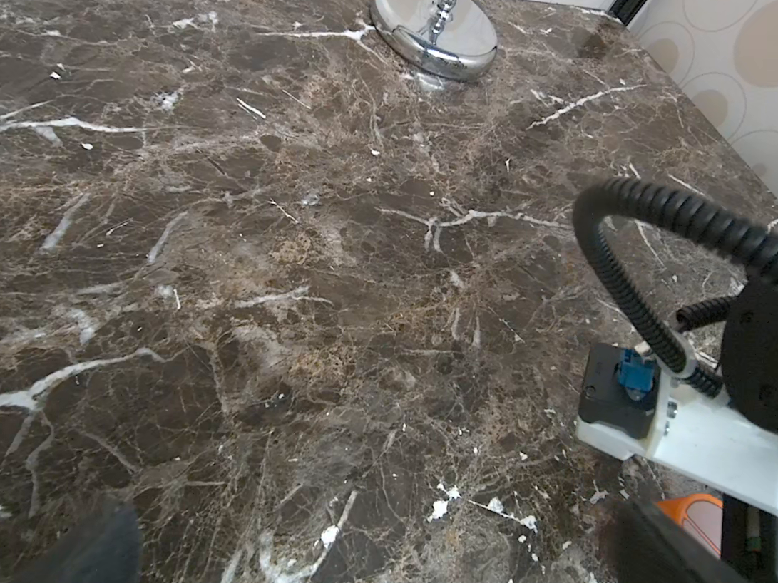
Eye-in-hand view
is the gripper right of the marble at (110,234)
Yes.
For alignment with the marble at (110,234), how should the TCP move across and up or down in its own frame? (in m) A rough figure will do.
Left: 0.15 m; down: 0.03 m.
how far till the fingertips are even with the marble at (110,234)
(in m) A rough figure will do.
0.20 m.
